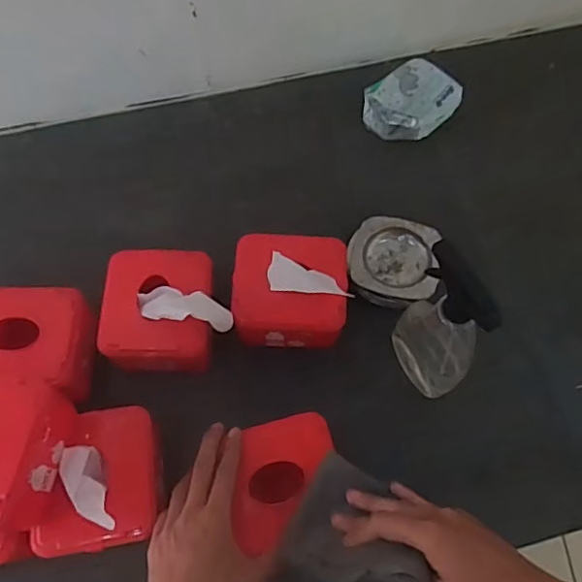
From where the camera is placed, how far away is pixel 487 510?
25.88 inches

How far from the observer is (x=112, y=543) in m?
0.51

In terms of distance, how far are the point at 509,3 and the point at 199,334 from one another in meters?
0.75

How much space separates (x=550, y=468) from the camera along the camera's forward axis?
65.7 centimetres

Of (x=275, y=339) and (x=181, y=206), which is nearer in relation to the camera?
(x=275, y=339)

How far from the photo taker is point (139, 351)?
23.34 inches

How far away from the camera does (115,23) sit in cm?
76.3

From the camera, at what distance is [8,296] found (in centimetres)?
61.4

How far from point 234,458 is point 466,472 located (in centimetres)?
30.7

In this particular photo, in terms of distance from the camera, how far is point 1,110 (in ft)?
2.59

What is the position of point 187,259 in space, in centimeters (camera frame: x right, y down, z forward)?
(-11.9, -3.6, 64.4)

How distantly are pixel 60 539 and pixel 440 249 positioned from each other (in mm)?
437

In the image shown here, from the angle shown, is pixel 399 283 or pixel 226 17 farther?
pixel 226 17

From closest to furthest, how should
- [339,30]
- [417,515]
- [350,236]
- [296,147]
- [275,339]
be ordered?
[417,515]
[275,339]
[350,236]
[296,147]
[339,30]

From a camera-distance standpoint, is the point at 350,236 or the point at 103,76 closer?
the point at 350,236

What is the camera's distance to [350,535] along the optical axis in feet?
1.56

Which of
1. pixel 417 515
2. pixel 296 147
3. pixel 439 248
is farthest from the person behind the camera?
pixel 296 147

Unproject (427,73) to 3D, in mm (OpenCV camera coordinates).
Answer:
(195, -312, 801)

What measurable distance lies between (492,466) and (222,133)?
0.58 meters

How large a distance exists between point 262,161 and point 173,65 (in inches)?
7.41

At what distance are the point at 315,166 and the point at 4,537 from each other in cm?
56.4

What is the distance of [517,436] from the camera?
67.7cm

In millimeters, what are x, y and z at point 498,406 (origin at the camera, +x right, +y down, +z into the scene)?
(256, 143, 692)
